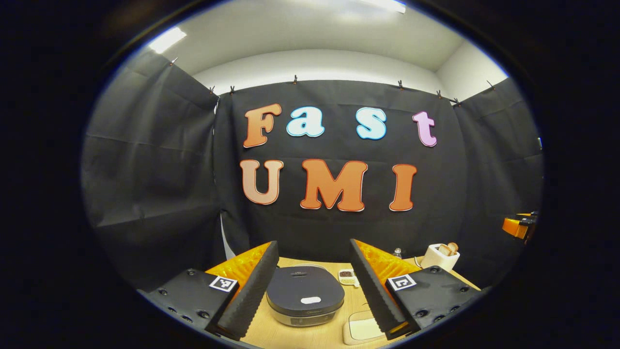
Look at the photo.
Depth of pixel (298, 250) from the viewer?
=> Roughly 90.9 cm from the viewpoint.
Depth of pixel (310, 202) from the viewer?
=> Roughly 87.7 cm from the viewpoint.
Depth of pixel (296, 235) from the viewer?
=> Roughly 90.5 cm from the viewpoint.
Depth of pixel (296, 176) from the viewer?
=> Roughly 89.6 cm from the viewpoint.
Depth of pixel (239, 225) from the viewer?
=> Roughly 105.3 cm from the viewpoint.
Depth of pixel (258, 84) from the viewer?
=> Roughly 97.1 cm from the viewpoint.
